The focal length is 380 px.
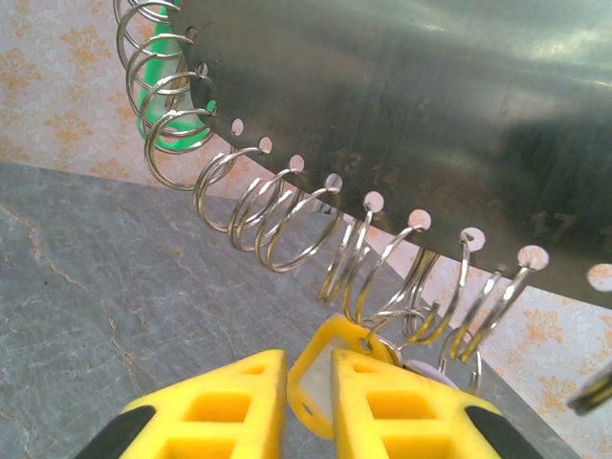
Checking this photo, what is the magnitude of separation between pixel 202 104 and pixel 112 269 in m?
0.364

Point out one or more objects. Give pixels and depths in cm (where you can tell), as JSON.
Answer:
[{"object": "yellow-headed key", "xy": [314, 377]}, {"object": "rings", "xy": [288, 215]}, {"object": "plate", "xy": [412, 105], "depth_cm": 6.4}, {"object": "green-headed key", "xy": [152, 73]}]

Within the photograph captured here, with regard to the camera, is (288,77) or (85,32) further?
(85,32)

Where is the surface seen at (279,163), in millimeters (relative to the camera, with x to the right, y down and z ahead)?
(-7, -14, 82)

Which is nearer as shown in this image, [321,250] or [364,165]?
[364,165]

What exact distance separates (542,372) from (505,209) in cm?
61.3

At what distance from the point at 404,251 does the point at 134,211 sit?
0.495 metres

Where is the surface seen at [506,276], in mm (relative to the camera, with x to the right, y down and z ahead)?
(33, 8, 62)

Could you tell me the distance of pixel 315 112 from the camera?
0.245ft

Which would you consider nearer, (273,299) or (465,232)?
(465,232)

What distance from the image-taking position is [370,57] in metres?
0.067

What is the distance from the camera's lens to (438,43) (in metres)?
0.061

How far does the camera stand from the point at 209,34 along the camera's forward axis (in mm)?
87

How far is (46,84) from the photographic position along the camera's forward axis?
20.14 inches

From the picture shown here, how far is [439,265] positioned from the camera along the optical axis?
686 mm

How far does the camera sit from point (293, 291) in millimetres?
518

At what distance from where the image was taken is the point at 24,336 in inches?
11.55
